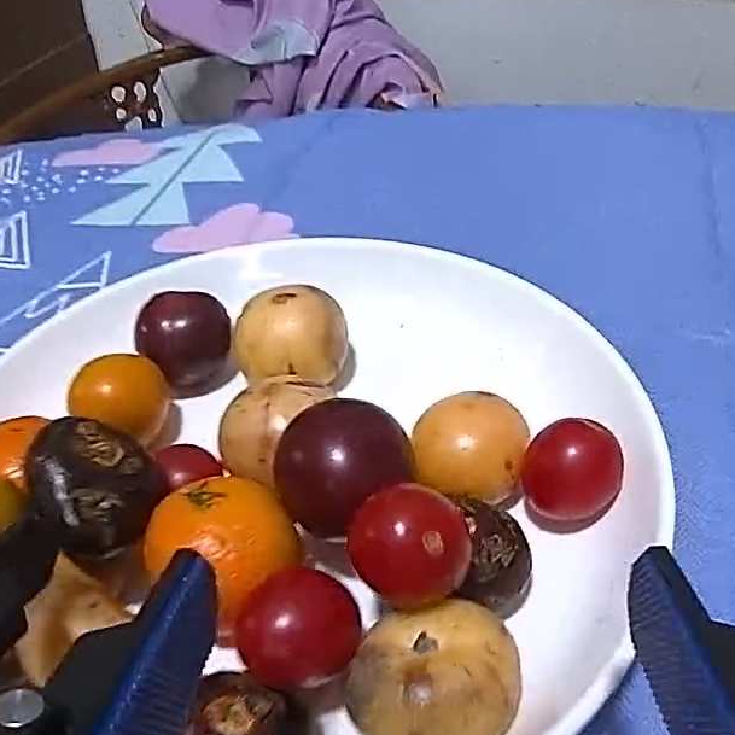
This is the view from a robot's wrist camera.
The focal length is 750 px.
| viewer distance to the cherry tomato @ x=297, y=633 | 165mm. |
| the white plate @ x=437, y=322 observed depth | 297mm. |
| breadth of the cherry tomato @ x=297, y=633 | 28mm. |
